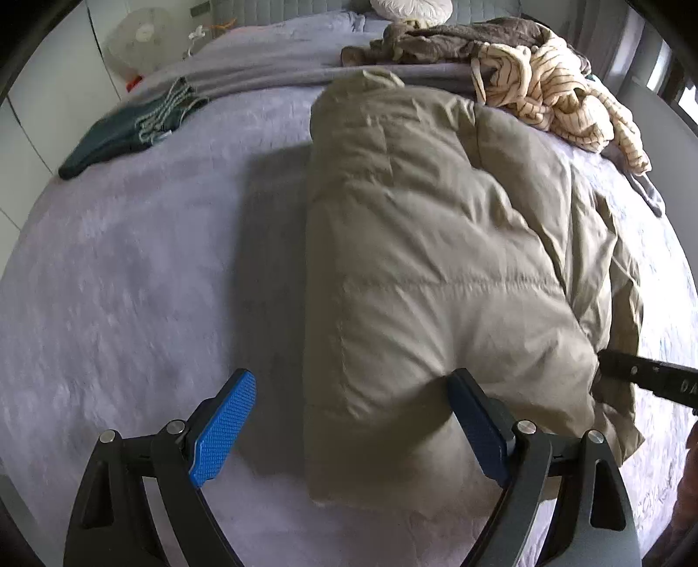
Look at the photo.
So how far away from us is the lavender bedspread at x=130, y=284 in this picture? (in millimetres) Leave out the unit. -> 218
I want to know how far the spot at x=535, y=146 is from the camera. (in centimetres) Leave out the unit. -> 13.4
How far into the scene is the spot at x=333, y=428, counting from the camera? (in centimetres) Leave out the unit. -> 10.7
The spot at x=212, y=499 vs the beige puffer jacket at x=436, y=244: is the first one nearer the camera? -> no
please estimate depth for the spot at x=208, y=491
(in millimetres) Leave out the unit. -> 149
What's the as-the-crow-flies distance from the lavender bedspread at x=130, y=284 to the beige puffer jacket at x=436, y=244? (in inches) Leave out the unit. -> 11.5
